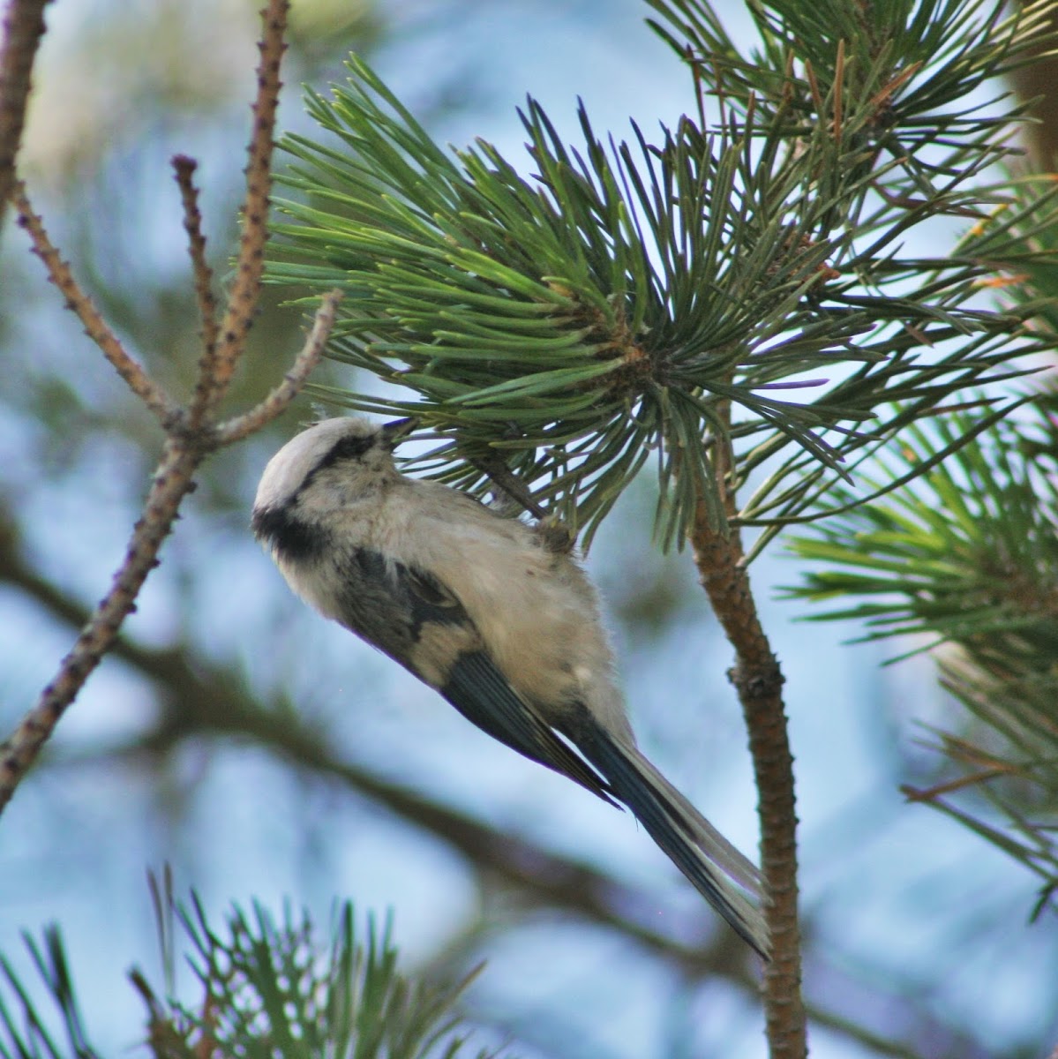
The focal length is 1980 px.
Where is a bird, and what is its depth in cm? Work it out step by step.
Pixel: (480, 627)
Edge pixels: (289, 440), (768, 936)
Size in pixels = √((768 − 289)² + (936 − 440)²) = 690 px
True size ≈ 11.8 cm
Depth = focal length × true size ÷ size in pixels = 1980 × 11.8 ÷ 690 = 33.9 cm
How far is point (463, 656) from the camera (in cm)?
34.0
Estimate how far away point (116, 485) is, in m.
0.400
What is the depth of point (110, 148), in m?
0.394
